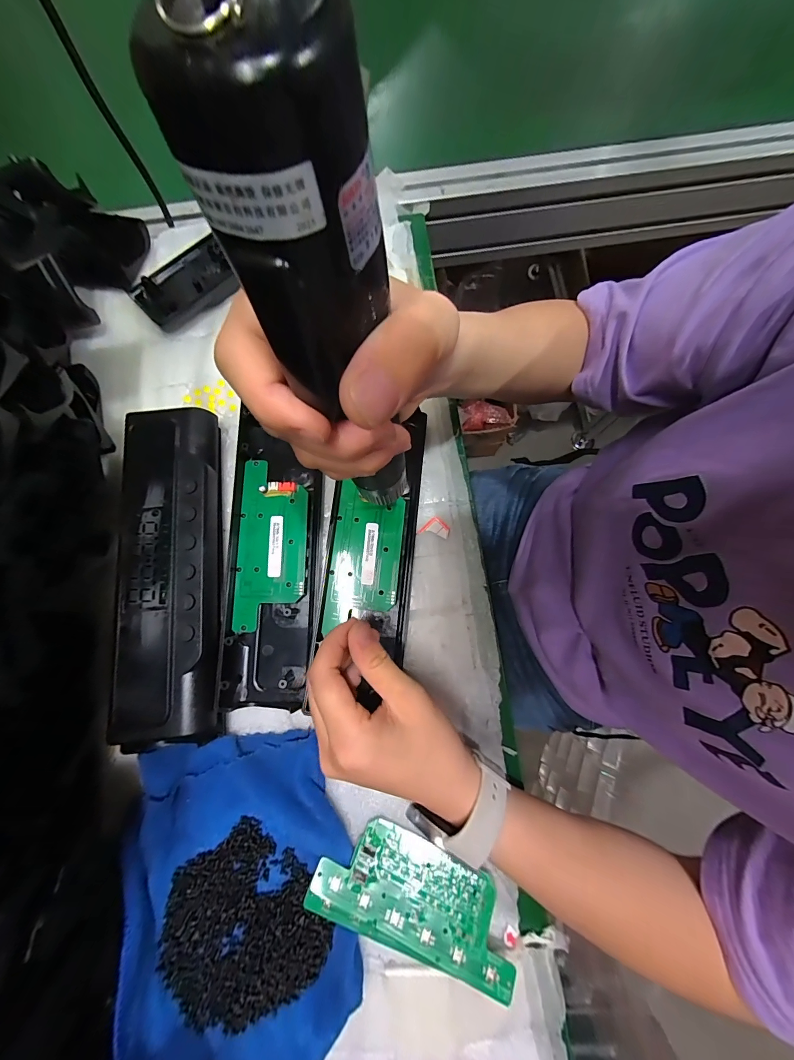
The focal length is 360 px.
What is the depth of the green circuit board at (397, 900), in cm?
24.2
